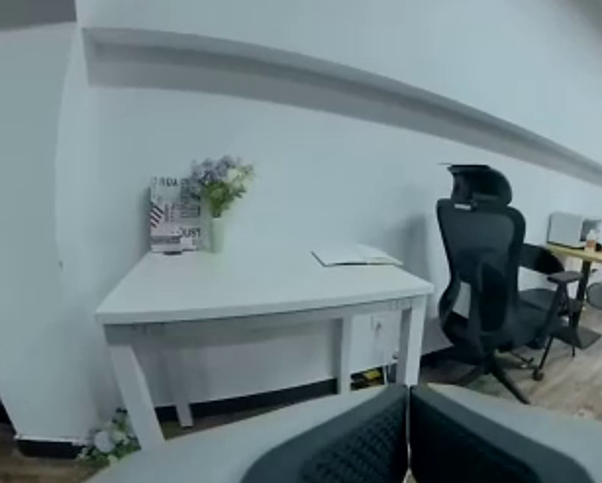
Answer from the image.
Tell me the distance from the viewpoint to point [348, 379]. Tell me briefly.
Answer:
The camera's distance to point [348, 379] comes out to 1.41 m.
For the notebook @ [357, 258] and point [428, 156], whose distance to the camera is larger? Use a full sentence. Don't guess: give "N/A" if it isn't shown.
Answer:
Comparing the notebook @ [357, 258] with point [428, 156], the object at greater depth is point [428, 156].
